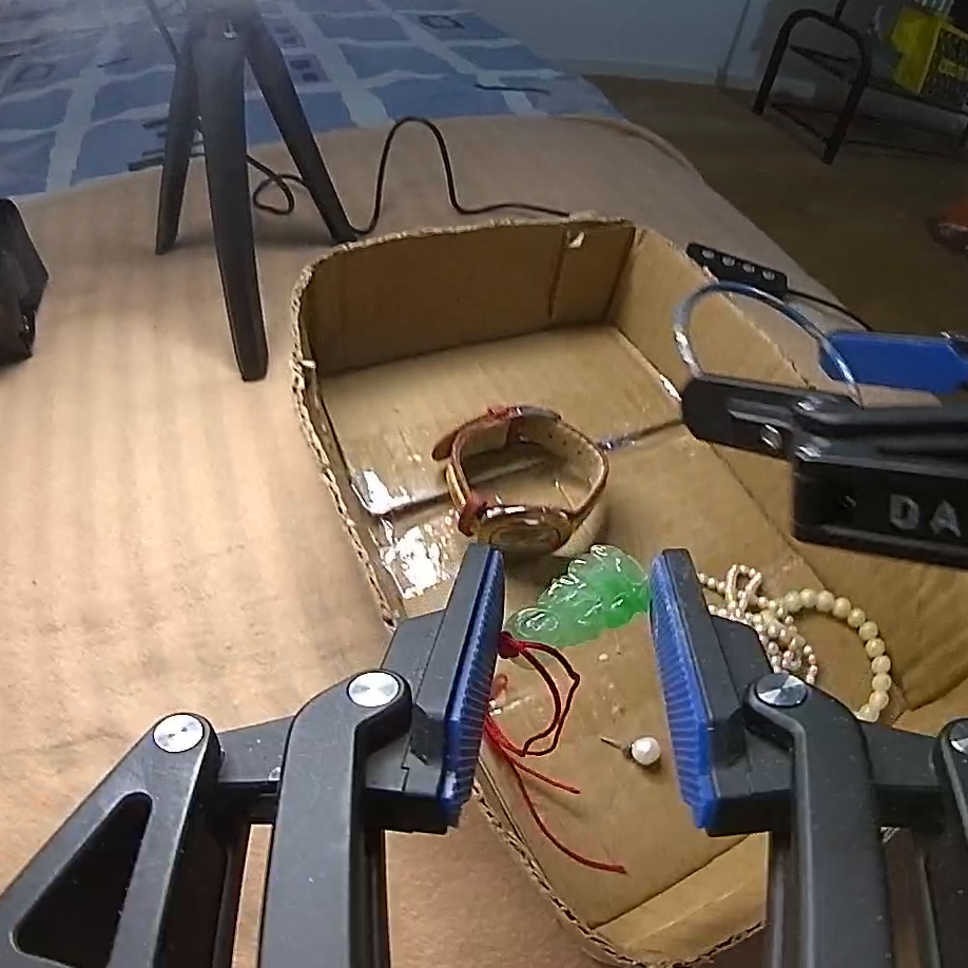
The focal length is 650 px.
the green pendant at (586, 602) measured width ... 0.6 in
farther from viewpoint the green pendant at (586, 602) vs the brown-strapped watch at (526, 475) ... The brown-strapped watch
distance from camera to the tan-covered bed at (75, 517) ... 7.9 in
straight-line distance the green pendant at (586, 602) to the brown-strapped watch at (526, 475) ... 5.5 in
